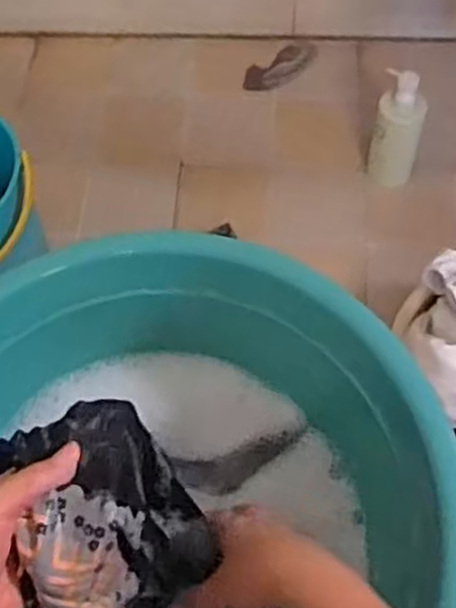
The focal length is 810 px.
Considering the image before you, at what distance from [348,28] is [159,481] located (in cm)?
115.8

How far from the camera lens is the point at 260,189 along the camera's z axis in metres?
1.338

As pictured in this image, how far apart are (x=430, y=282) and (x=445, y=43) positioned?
57.2cm

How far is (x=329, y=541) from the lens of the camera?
2.262 ft

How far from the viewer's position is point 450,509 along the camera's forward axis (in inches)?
21.41

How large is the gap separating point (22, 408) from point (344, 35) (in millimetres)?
1060

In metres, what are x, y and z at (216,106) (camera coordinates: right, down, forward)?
(-0.020, -0.352, 1.416)

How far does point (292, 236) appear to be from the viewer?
129.5cm

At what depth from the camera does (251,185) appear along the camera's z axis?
1.341 meters

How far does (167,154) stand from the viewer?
1.372 meters

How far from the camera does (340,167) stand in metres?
1.348

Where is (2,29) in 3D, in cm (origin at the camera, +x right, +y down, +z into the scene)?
(-43.2, -52.6, 150.3)

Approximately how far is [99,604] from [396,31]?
1.219 m

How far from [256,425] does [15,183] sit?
1.672 feet

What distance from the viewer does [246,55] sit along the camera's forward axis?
57.83 inches

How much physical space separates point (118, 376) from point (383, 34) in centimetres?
99.2

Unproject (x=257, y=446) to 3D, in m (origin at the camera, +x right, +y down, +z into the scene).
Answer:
(0.025, 0.125, 0.722)

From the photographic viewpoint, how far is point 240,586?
537 mm
